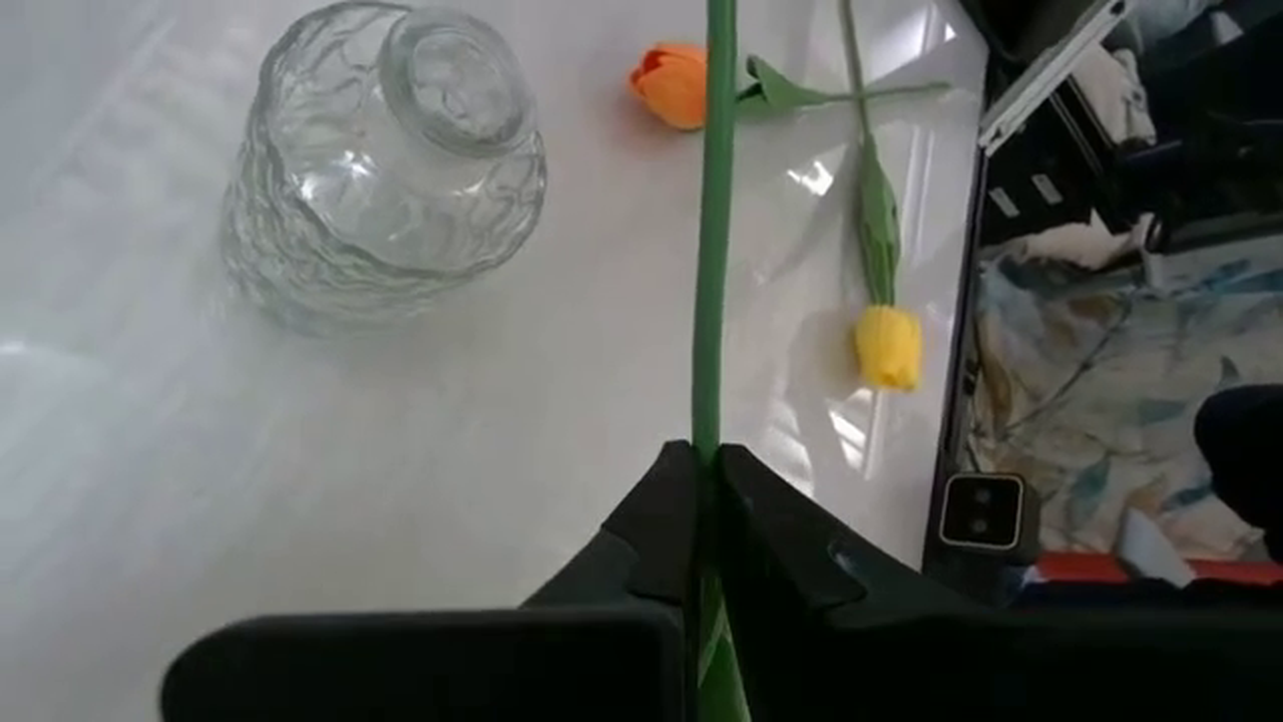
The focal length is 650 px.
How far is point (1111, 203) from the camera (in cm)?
67.0
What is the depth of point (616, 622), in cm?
3.6
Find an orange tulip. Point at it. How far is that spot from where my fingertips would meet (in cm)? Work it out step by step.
Where the fingertips would meet: pixel (708, 481), depth ≈ 11.0 cm
Orange tulip: pixel (672, 81), depth ≈ 27.3 cm
Forward = object depth - fingertip depth = 27.3 - 11.0 = 16.3 cm
Right of the fingertips ≈ 0.0 cm
Down from the fingertips ≈ -14.0 cm
Straight-line distance = √(forward² + right² + down²) = √(16.3² + 0.0² + (-14.0)²) = 21.5 cm
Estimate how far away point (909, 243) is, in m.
0.427
